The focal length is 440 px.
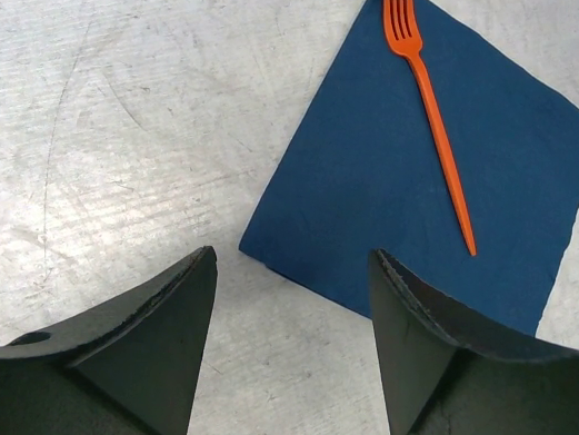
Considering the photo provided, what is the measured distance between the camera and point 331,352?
0.829 feet

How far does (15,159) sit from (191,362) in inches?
6.41

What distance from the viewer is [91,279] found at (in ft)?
0.741

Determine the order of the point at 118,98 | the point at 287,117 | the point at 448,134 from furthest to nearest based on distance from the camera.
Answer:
the point at 448,134
the point at 287,117
the point at 118,98

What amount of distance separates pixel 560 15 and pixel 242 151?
25.3 cm

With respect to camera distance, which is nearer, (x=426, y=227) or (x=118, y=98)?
(x=118, y=98)

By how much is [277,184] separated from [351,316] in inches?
3.48

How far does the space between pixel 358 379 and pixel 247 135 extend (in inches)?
6.11

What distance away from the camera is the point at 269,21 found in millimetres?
252

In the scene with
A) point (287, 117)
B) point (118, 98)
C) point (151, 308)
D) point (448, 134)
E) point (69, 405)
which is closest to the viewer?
point (69, 405)

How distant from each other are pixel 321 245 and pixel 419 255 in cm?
6.3

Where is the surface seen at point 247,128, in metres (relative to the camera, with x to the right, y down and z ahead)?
(-0.024, -0.050, 0.247)

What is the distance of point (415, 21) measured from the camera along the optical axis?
267 millimetres

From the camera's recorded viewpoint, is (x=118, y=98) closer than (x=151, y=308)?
No

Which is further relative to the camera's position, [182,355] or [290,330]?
[290,330]

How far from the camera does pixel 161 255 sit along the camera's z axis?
0.234 m

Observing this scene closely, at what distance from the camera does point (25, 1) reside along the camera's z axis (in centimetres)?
22.3

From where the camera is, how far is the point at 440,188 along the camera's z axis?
27.0cm

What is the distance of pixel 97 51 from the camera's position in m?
0.230

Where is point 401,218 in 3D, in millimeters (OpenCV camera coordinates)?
(68, 1, 264)

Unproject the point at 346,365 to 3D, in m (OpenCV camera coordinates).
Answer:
(0.033, 0.086, 0.254)

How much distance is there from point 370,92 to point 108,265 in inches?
6.98

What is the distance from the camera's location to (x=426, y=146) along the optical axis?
269 millimetres
